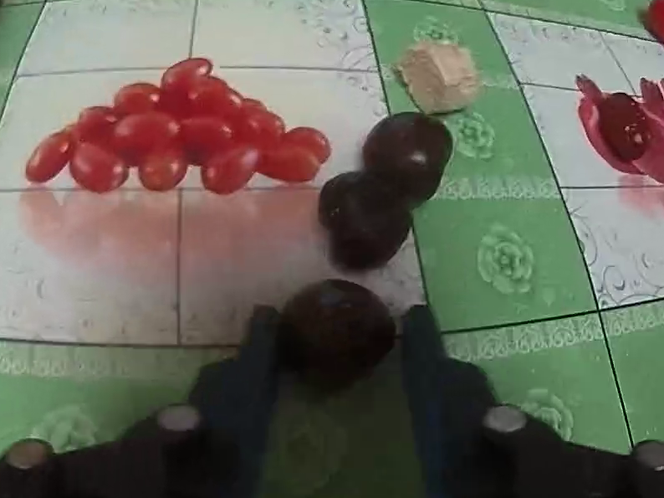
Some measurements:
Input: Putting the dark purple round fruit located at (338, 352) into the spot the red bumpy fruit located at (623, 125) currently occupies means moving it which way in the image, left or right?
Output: right
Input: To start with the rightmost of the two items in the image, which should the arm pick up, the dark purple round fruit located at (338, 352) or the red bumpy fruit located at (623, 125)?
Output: the red bumpy fruit
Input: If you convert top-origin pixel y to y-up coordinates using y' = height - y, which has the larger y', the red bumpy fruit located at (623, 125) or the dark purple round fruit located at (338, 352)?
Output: the red bumpy fruit
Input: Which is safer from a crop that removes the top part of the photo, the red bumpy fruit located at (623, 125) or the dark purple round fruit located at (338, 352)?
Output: the dark purple round fruit
